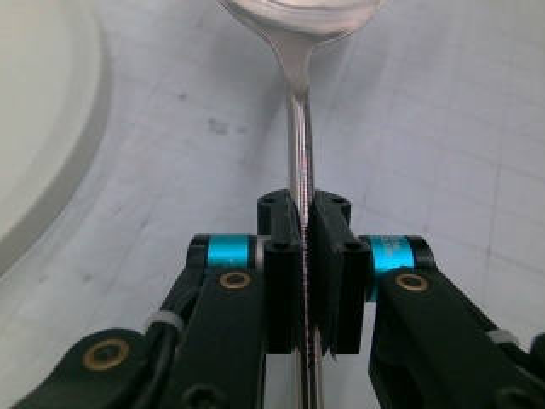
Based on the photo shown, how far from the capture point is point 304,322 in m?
0.086

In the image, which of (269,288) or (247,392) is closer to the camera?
(247,392)

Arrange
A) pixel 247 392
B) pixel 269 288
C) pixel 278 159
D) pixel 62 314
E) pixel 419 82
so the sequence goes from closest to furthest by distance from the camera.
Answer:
1. pixel 247 392
2. pixel 269 288
3. pixel 62 314
4. pixel 278 159
5. pixel 419 82

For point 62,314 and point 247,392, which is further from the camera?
point 62,314

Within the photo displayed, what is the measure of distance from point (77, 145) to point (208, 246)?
3.24 inches

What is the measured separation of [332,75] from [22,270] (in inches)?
5.63

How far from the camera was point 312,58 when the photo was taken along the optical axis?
168 millimetres

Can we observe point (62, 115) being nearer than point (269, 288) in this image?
No

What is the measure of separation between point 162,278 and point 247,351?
0.261 feet

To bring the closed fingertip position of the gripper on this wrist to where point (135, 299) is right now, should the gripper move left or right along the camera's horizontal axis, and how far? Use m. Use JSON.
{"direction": "left", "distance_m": 0.052}

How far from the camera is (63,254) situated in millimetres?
125

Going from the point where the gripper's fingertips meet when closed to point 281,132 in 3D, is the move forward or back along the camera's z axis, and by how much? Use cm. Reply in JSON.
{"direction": "forward", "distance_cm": 3.7}

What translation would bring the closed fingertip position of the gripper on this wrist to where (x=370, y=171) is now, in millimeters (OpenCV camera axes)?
(32, -21, 33)

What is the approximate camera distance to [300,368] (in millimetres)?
87

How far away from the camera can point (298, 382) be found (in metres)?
0.087

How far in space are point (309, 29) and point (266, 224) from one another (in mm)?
73

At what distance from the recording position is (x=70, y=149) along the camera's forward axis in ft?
0.423

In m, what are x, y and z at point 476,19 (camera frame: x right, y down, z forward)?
(0.102, -0.093, 0.186)

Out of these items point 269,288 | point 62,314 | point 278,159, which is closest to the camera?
point 269,288

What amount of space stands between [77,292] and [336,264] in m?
0.091

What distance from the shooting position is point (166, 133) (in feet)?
0.482

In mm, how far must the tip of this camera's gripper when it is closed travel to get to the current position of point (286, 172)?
36

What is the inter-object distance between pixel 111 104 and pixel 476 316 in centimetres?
14.6

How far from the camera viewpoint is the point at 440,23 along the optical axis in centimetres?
18.4

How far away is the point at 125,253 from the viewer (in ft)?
0.416

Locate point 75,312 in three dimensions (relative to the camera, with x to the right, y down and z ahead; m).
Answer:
(-0.064, 0.035, 0.118)

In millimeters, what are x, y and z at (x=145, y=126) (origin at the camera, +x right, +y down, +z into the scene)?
(-51, -31, 147)
